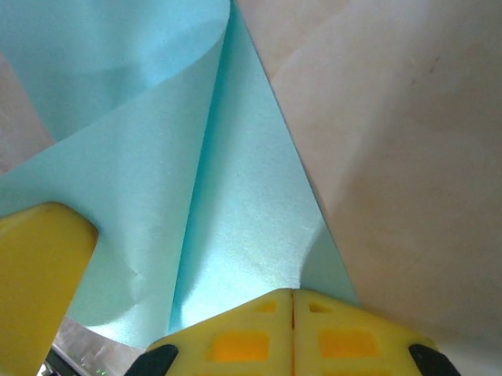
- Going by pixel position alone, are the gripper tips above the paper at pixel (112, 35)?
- no
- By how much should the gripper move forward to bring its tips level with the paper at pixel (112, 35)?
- 2.4cm
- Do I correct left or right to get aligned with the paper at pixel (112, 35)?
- left
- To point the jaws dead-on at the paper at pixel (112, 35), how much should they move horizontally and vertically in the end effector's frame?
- 4.4cm to the left, then 6.5cm up
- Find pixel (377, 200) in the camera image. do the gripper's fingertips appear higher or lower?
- lower
